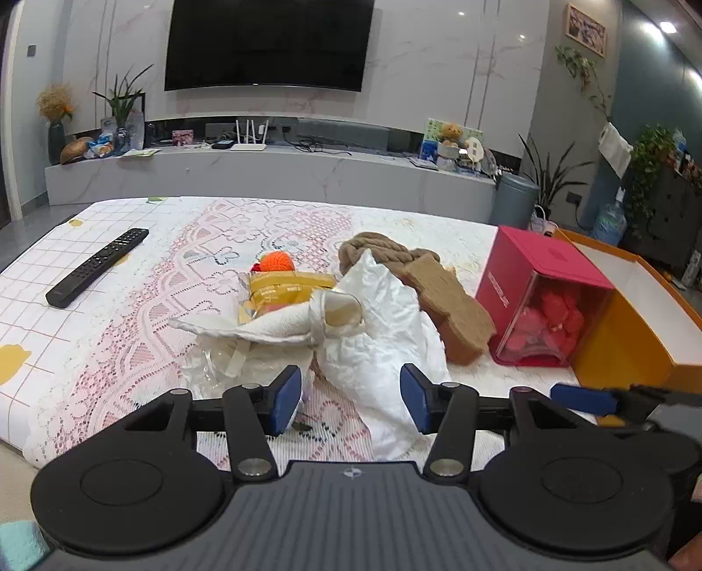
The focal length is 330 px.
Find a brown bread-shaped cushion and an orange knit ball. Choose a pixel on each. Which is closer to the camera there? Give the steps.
Brown bread-shaped cushion: pixel (452, 302), depth ~ 31.3 cm
Orange knit ball: pixel (276, 262), depth ~ 35.5 cm
Comparison: 31.3 < 35.5
Closer to the camera: brown bread-shaped cushion
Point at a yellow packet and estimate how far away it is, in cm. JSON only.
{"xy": [281, 289], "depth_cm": 31.2}
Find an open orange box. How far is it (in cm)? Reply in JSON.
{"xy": [627, 333], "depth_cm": 23.7}
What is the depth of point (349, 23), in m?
1.310
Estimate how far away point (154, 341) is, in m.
0.274
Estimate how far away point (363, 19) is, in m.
1.296
